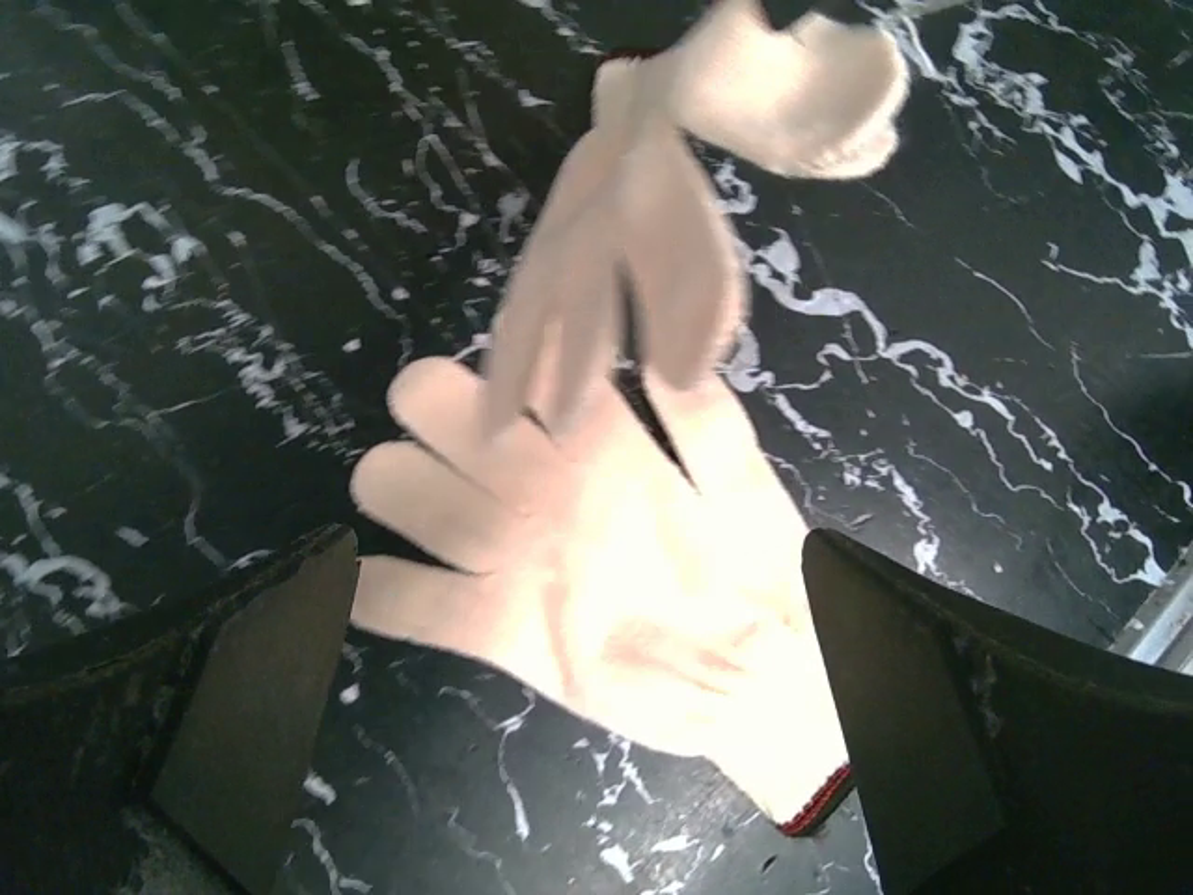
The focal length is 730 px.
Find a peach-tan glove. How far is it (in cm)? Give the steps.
Position in the image: (630, 588)
Endpoints: (563, 703), (718, 378)
Size in pixels = √((718 - 563)² + (703 - 378)²) = 360 px
Real size ≈ 13.2 cm
Depth = focal length · real size / size in pixels = 730 · 13.2 / 360 = 26.8 cm
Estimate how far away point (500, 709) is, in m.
0.26
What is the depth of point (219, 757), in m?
0.10
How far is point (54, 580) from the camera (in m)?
0.25
